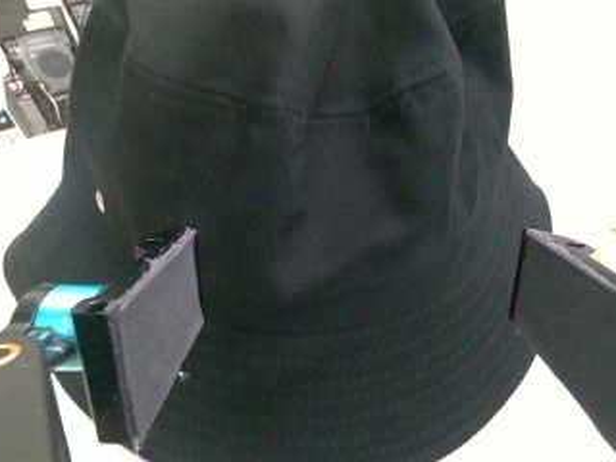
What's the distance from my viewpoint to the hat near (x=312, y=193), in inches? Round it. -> 5 inches.
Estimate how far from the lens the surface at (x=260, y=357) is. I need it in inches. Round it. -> 6 inches.
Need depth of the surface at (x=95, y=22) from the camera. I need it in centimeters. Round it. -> 14 centimeters.
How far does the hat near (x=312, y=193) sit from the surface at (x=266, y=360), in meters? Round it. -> 0.07 meters.
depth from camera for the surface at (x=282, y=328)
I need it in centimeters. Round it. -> 15 centimeters.
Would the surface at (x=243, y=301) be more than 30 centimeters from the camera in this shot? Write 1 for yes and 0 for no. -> 0
